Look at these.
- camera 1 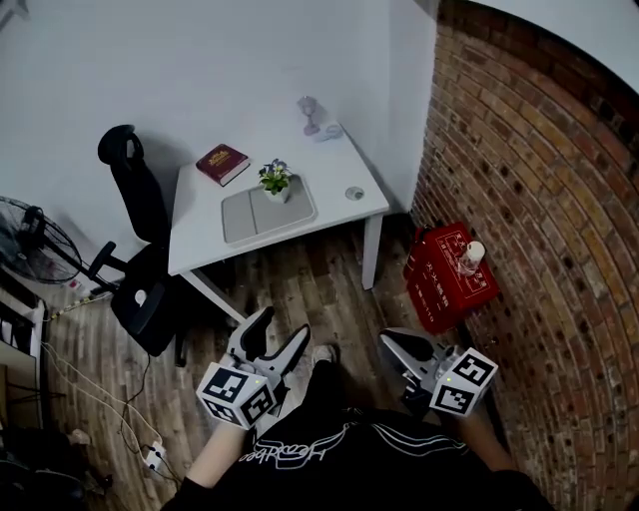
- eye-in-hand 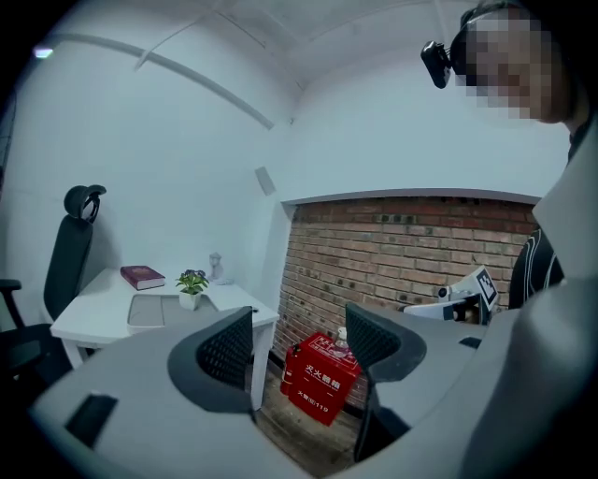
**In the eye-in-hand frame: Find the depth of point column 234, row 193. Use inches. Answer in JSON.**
{"estimate_in": 37.0}

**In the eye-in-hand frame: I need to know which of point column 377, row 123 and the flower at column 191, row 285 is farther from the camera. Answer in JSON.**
{"estimate": "point column 377, row 123"}

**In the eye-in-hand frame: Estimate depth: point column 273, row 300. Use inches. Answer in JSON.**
{"estimate_in": 42.9}

